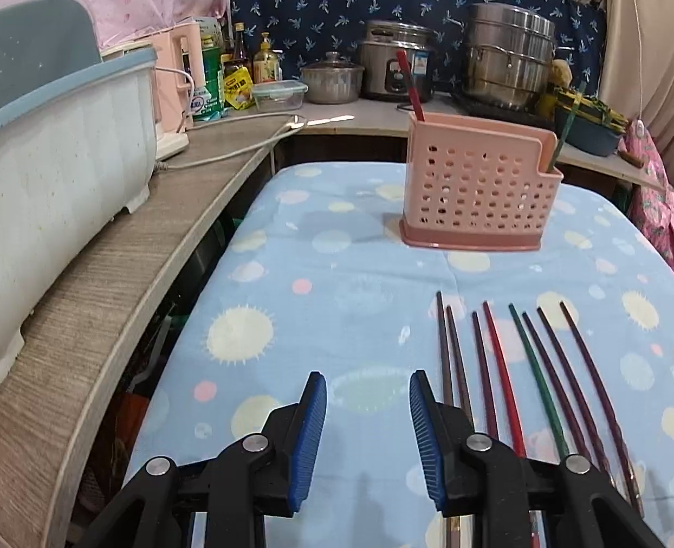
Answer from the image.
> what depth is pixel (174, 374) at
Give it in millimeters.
Around 253 mm.
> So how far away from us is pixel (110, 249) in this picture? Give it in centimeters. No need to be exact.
It's 29 cm away.
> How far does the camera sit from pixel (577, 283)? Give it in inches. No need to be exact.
Depth: 13 in.
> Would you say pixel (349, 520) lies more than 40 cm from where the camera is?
No
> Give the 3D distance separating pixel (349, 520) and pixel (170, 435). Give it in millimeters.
Somewhere around 145 mm.
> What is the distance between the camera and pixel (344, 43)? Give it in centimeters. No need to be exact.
It's roughly 103 cm from the lens.
